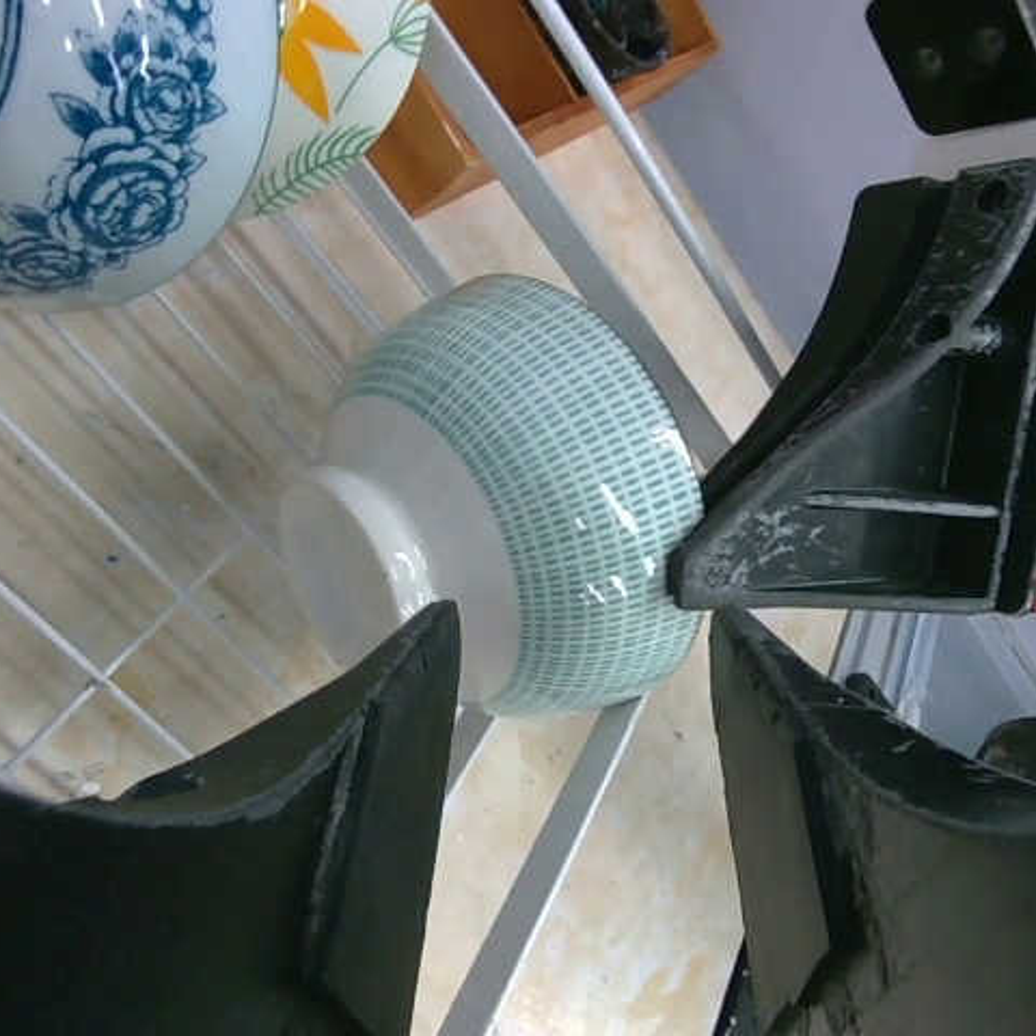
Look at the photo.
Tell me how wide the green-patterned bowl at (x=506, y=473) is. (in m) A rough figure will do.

About 0.09 m.

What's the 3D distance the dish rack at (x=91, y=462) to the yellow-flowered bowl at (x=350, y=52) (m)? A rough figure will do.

About 0.14 m.

